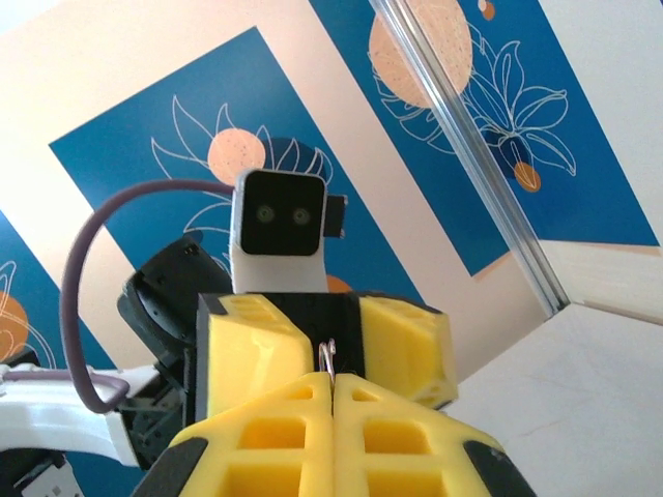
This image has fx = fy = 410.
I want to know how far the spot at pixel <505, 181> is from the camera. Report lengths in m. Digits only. 0.778
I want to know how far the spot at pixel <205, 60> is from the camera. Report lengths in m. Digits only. 0.718
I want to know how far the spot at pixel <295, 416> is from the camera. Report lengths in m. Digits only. 0.071
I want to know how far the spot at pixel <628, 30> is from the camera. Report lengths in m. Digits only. 0.428
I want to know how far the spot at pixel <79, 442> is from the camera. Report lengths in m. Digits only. 0.306
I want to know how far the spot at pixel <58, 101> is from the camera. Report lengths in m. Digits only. 0.684
